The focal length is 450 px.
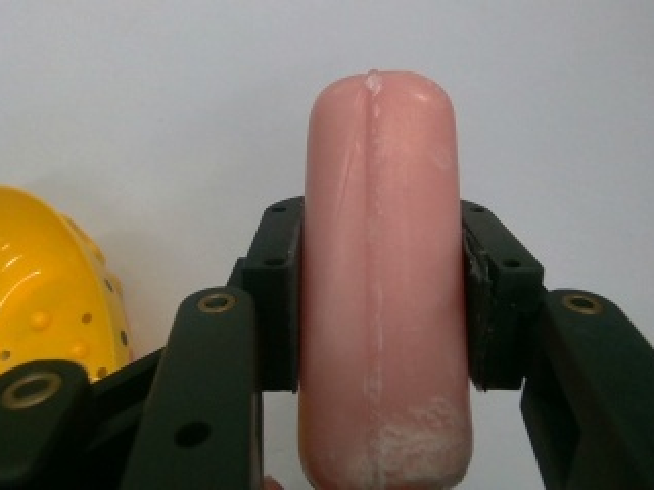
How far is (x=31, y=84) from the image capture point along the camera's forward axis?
253 millimetres

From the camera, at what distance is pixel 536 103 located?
0.867 feet

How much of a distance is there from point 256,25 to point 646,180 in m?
0.252

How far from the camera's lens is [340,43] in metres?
0.276

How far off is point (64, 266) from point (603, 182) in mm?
276

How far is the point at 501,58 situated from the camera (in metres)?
0.276

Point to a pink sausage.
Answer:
(383, 297)

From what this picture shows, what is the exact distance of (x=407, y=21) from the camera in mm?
285

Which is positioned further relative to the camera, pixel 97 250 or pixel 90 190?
pixel 90 190

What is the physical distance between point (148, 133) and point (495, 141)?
195mm

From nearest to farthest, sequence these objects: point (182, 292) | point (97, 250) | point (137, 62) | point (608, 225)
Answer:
point (97, 250), point (182, 292), point (608, 225), point (137, 62)

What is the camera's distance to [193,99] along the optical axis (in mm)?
255

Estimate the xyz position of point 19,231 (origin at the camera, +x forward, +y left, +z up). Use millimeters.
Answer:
(179, 121, 5)

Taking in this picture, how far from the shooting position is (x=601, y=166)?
25.0 centimetres

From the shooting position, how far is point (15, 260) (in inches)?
7.17

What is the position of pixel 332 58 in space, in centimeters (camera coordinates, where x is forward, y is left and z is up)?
(27.1, -0.3, 11.4)

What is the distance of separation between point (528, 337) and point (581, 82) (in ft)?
0.860

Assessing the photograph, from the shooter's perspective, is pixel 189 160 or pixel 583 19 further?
pixel 583 19
